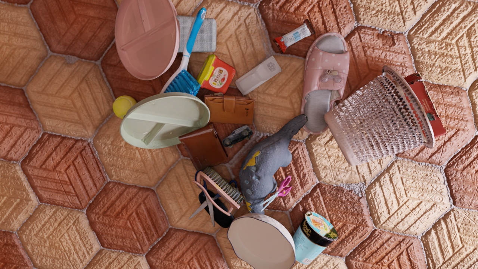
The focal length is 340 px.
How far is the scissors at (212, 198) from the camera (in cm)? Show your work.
Opposite edges: (207, 167), (191, 218)
Real size parallel to the image plane ≈ 15.5 cm
Size in pixels = √((207 - 191)² + (218 - 167)²) = 53 px
Depth = focal length · real size / size in pixels = 340 · 15.5 / 53 = 99.4 cm
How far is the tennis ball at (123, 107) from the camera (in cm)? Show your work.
Opposite edges: (131, 97), (115, 115)
Real size parallel to the image plane ≈ 6.6 cm
Size in pixels = √((131 - 115)² + (115 - 97)²) = 24 px
Depth = focal length · real size / size in pixels = 340 · 6.6 / 24 = 93.5 cm
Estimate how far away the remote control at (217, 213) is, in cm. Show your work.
Opposite edges: (200, 192), (230, 225)
Real size parallel to the image plane ≈ 13.1 cm
Size in pixels = √((230 - 200)² + (225 - 192)²) = 45 px
Depth = focal length · real size / size in pixels = 340 · 13.1 / 45 = 99.0 cm
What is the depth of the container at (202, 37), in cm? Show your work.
Opposite edges: (180, 34), (216, 34)
Real size parallel to the image plane ≈ 9.4 cm
Size in pixels = 216 - 180 = 36 px
Depth = focal length · real size / size in pixels = 340 · 9.4 / 36 = 88.8 cm
